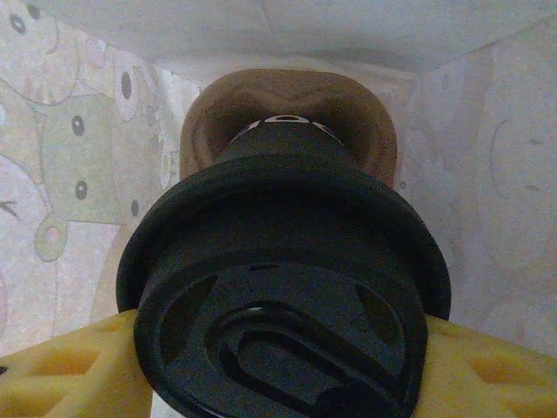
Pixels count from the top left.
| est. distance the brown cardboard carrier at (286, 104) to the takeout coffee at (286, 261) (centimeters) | 9.7 |
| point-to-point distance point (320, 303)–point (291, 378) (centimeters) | 2.1 |
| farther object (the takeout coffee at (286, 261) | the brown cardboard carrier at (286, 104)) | brown cardboard carrier |
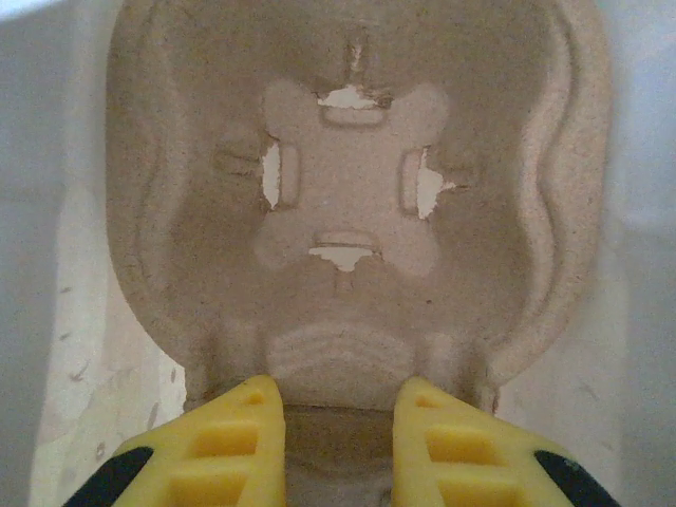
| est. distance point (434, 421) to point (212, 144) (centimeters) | 7.3 |
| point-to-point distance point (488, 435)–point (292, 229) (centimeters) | 6.4 |
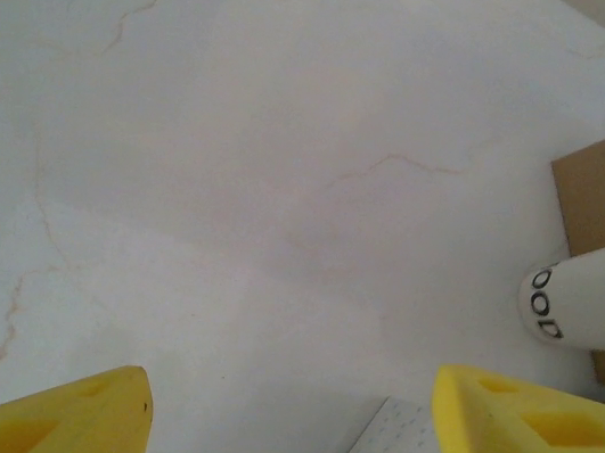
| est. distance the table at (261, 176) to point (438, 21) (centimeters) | 25.2 |
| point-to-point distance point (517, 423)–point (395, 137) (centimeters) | 32.1 |
